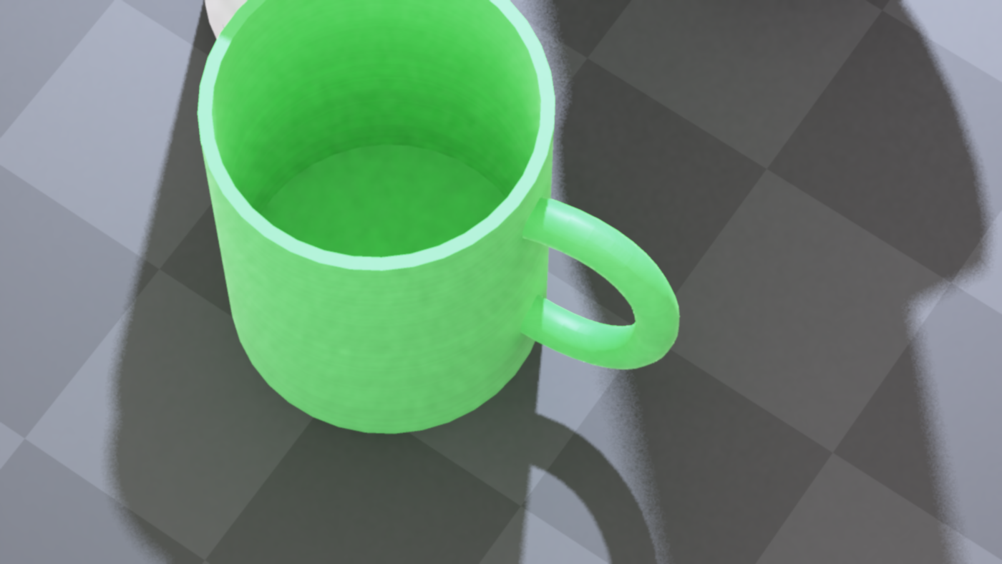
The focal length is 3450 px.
Operator: The surface at 99,114 from the mug @ 400,177, distance?
Robot: The actual distance between the surface at 99,114 and the mug @ 400,177 is close to 7.8 cm.
Operator: Need depth of the mug @ 400,177 from the camera.
Robot: Along the camera's viewing axis, the mug @ 400,177 is 85.0 cm out.
Operator: What's the spatial distance between the surface at 532,150 and the surface at 507,42?
Robot: The surface at 532,150 and the surface at 507,42 sit about 3.3 cm from each other.
Operator: Could you tell me how far apart the surface at 445,482 and the surface at 200,174 really are?
Robot: The real-world distance between the surface at 445,482 and the surface at 200,174 is approximately 10.1 cm.
Operator: Distance, the surface at 415,244 to the surface at 565,117?
Robot: Going straight from the surface at 415,244 to the surface at 565,117 covers 5.2 cm.
